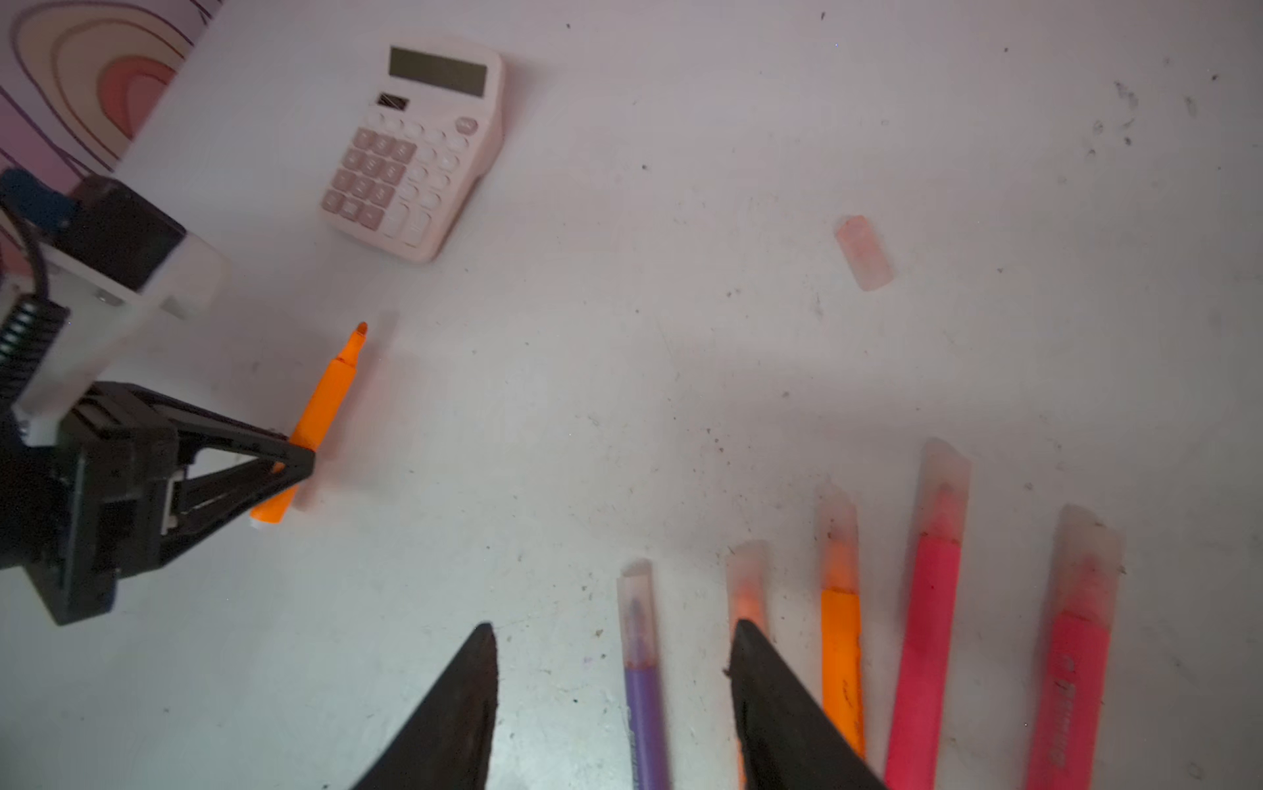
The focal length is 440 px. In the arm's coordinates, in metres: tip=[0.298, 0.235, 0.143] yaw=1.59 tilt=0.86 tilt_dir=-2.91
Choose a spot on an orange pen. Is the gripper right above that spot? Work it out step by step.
Orange pen: pixel (339, 374)
Where the gripper would land: (665, 607)
Offset right in the picture ≈ -0.184 m
Offset up in the picture ≈ 0.121 m
Picture right, in the arm's axes = (cos(yaw), sin(yaw)) = (cos(1.59), sin(1.59)) = (-0.019, 1.000)
Picture up, in the arm's axes = (-sin(yaw), cos(yaw)) = (-1.000, -0.019)
Move = offset right × picture right + offset up × picture up = -0.184 × (-0.019, 1.000) + 0.121 × (-1.000, -0.019) = (-0.118, -0.186) m
Goal = tip + move = (0.298, 0.235) + (-0.118, -0.186) = (0.180, 0.049) m
Length of the move = √((-0.118)² + (-0.186)²) = 0.220 m
Lined up (within 0.02 m)? 0.220 ≥ 0.02, so no
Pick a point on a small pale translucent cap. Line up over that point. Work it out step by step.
Small pale translucent cap: pixel (1089, 552)
Where the gripper would land: (665, 607)
Offset right in the picture ≈ 0.170 m
Offset up in the picture ≈ 0.020 m
Picture right, in the arm's axes = (cos(yaw), sin(yaw)) = (cos(1.59), sin(1.59)) = (-0.019, 1.000)
Picture up, in the arm's axes = (-sin(yaw), cos(yaw)) = (-1.000, -0.019)
Move = offset right × picture right + offset up × picture up = 0.170 × (-0.019, 1.000) + 0.020 × (-1.000, -0.019) = (-0.023, 0.170) m
Goal = tip + move = (0.298, 0.235) + (-0.023, 0.170) = (0.275, 0.405) m
Length of the move = √((-0.023)² + 0.170²) = 0.172 m
Lined up already (within 0.02 m)? 0.172 ≥ 0.02, so no
